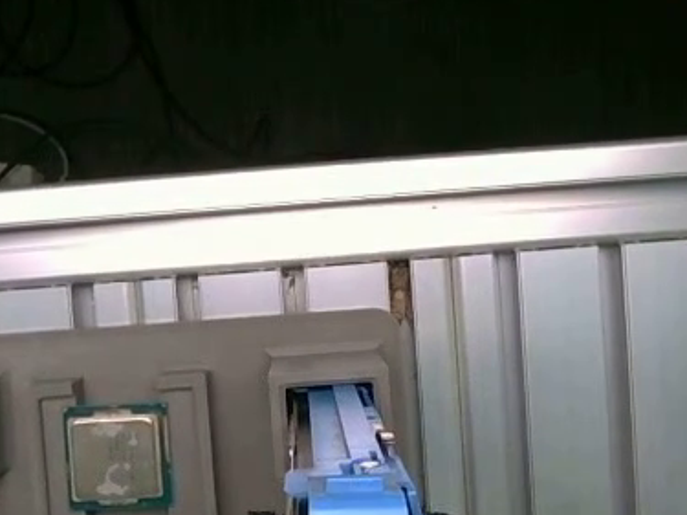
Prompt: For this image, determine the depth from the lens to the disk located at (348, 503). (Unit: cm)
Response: Approximately 12.1 cm

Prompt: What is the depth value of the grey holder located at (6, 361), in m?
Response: Approximately 0.260 m

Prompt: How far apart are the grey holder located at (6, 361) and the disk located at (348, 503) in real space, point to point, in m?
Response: Approximately 0.187 m

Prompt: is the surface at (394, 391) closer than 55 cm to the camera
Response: Yep

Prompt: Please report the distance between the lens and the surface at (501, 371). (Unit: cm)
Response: Approximately 27.7 cm

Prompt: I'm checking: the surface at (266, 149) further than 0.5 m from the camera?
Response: Yep

